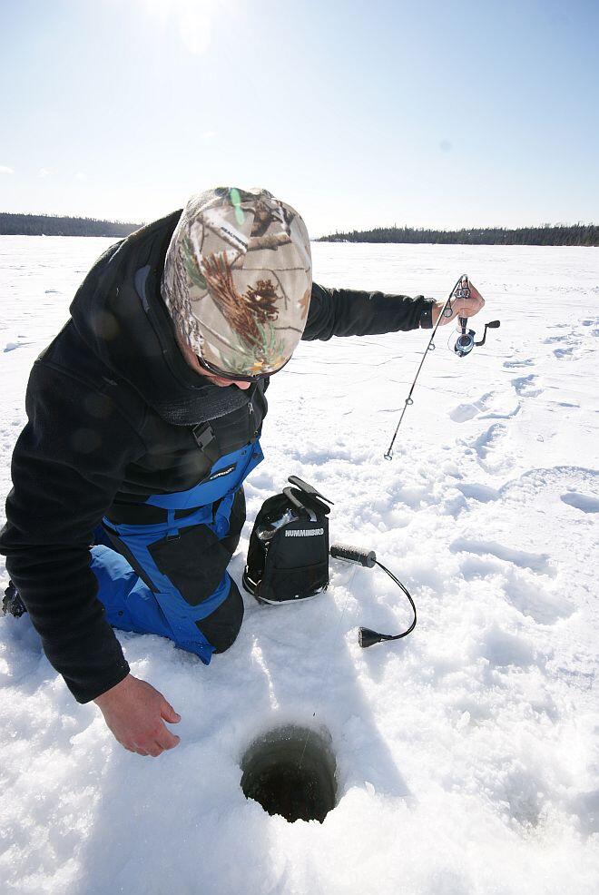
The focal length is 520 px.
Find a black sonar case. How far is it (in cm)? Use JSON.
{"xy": [289, 546], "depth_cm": 106.0}
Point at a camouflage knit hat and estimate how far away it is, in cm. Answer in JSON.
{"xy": [240, 280], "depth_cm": 62.2}
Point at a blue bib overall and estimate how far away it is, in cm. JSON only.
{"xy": [179, 563], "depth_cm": 99.1}
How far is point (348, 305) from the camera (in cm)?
126.8
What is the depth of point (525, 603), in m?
1.102
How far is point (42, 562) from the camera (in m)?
0.687
